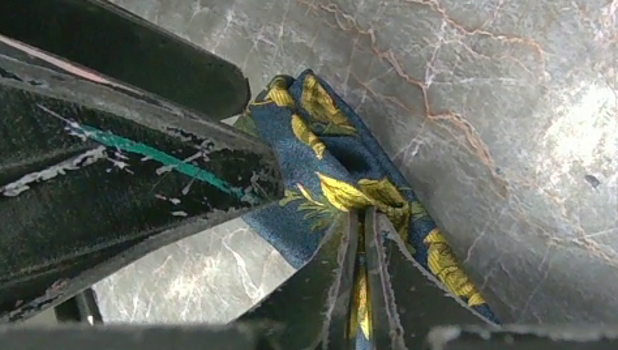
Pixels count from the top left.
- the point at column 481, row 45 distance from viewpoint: 14.1 centimetres.
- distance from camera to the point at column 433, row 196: 15.0 centimetres.
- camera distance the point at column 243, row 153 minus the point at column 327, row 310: 3.2 centimetres.
